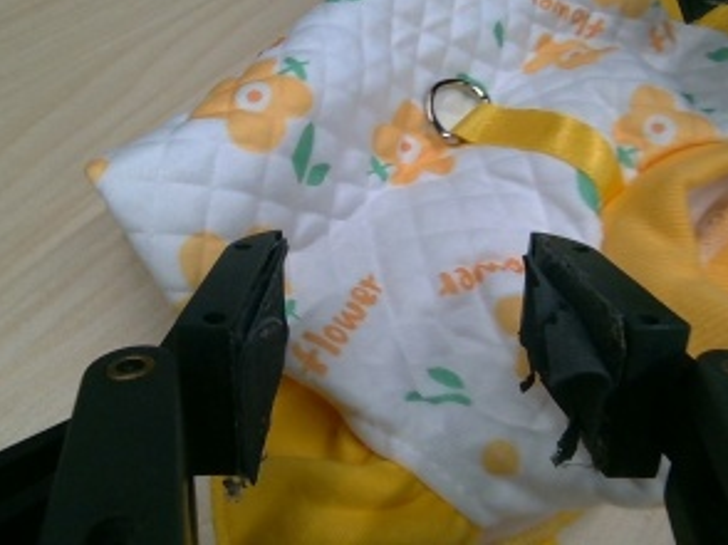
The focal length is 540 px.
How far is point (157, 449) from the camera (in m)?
0.054
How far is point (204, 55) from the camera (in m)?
0.199
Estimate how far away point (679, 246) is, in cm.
10.6
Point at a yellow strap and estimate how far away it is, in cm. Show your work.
Pixel: (538, 130)
Edges: (473, 109), (620, 175)
Span in pixels = sqrt((620 - 473)^2 + (175 - 109)^2) = 161 px
Physical span ≈ 4.6 cm
Depth = focal length * physical span / span in pixels = 540 * 4.6 / 161 = 15.4 cm
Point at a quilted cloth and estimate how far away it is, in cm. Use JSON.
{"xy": [494, 28], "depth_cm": 17.5}
